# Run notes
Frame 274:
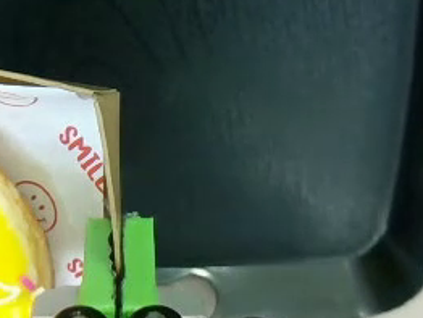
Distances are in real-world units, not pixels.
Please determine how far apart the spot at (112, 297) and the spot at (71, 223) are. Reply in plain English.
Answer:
It's about 4.1 centimeters.
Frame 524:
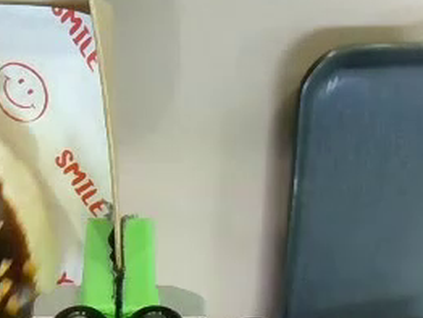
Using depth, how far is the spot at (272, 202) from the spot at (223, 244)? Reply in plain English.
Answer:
Looks like 4.2 centimeters.
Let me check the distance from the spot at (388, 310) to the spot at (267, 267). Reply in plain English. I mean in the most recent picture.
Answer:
Approximately 11.2 centimeters.
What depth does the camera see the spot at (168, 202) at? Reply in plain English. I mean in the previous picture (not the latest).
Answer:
It's about 25.7 centimeters away.
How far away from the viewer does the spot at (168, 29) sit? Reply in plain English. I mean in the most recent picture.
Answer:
32.0 centimeters, roughly.
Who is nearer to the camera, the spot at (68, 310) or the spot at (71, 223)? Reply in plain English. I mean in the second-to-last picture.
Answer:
The spot at (68, 310), I think.
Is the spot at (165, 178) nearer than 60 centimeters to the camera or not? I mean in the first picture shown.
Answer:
yes
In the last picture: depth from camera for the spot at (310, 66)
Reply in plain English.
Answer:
Roughly 34.4 centimeters from the viewpoint.
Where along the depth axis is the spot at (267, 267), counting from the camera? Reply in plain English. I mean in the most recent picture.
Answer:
That's 39.5 centimeters.
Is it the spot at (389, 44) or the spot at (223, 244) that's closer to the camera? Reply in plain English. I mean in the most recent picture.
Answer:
The closer one is the spot at (389, 44).
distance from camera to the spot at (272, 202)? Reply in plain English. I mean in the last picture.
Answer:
Somewhere near 37.6 centimeters.
